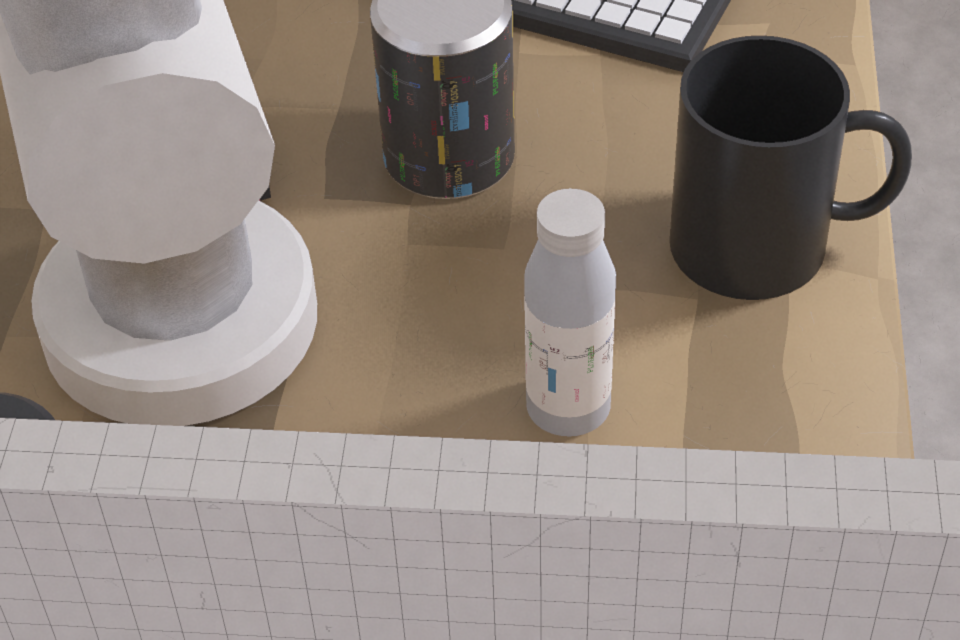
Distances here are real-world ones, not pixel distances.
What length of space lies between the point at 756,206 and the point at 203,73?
290 mm

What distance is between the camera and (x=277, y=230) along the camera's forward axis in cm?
95.2

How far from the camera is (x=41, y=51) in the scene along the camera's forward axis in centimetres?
77.2

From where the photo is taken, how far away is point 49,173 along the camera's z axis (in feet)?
2.56

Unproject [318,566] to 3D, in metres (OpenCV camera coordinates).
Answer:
(-0.038, 0.057, 0.428)

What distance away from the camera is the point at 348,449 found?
41.9cm

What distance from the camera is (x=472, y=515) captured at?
40.8cm

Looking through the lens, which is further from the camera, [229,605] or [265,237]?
[265,237]

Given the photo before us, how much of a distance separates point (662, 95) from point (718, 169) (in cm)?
17.7

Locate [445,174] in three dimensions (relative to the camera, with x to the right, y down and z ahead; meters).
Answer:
(-0.019, -0.079, 0.995)

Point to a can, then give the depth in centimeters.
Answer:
[445, 93], 95.2 centimeters

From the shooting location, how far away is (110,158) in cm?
78.6

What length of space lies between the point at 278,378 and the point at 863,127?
317 millimetres

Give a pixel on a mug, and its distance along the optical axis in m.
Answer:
(760, 190), 0.899 m

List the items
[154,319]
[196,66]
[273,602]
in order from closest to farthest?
[273,602] → [196,66] → [154,319]

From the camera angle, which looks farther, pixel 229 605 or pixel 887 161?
pixel 887 161

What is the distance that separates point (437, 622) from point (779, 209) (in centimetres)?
51.0

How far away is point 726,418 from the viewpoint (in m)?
0.91

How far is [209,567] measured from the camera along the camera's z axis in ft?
1.42
